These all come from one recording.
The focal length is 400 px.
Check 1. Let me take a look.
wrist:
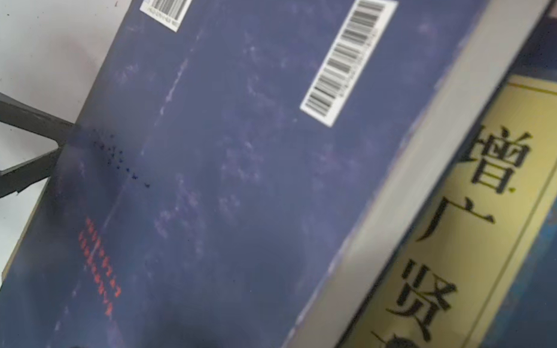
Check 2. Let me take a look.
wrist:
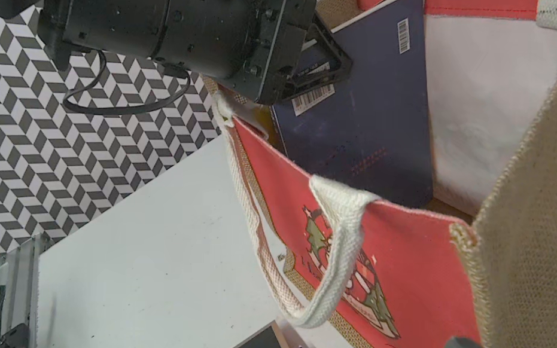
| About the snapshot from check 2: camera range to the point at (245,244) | 21 inches |
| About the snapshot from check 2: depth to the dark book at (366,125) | 14 inches |
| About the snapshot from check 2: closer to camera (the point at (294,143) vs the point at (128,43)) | the point at (128,43) |
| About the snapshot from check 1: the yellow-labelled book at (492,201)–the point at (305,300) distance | 2 inches |
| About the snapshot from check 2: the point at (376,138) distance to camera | 14 inches |
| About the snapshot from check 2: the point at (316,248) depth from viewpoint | 12 inches |
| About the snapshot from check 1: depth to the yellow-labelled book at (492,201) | 4 inches |
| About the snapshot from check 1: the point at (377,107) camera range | 3 inches |
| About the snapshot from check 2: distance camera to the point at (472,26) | 13 inches |
